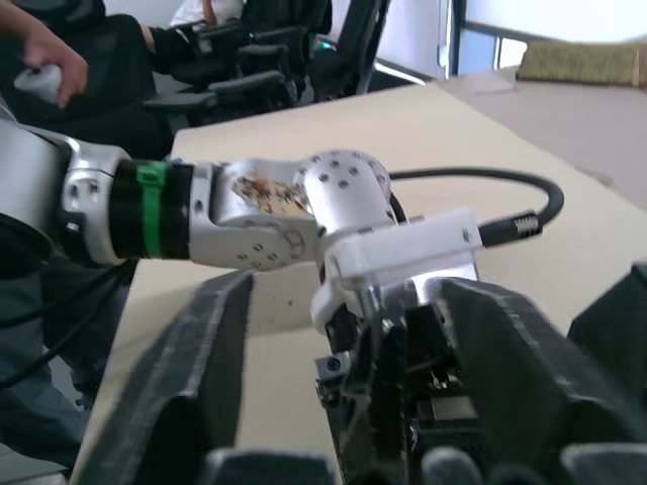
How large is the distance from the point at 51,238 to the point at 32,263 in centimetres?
1.8

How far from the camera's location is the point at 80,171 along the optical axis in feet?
0.65

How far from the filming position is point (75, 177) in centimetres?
19.7

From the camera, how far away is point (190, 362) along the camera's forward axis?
6.1cm

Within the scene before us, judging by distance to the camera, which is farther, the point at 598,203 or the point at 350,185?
the point at 598,203

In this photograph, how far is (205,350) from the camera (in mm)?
63

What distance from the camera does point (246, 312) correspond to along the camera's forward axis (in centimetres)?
9.1

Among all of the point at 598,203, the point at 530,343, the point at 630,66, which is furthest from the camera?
the point at 630,66

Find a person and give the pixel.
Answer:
(41,62)

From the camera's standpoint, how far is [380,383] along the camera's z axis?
0.08 m

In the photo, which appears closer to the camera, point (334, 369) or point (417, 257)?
point (417, 257)

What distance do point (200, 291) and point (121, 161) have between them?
168 millimetres

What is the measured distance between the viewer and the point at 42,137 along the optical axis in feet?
0.67

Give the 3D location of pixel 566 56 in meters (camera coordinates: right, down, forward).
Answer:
(0.321, -0.254, 0.534)

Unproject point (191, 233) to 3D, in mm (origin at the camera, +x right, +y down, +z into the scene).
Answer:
(-73, -5, 210)

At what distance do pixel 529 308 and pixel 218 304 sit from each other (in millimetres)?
58

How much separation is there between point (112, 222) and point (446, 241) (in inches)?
6.66

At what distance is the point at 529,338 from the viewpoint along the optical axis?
0.215 ft
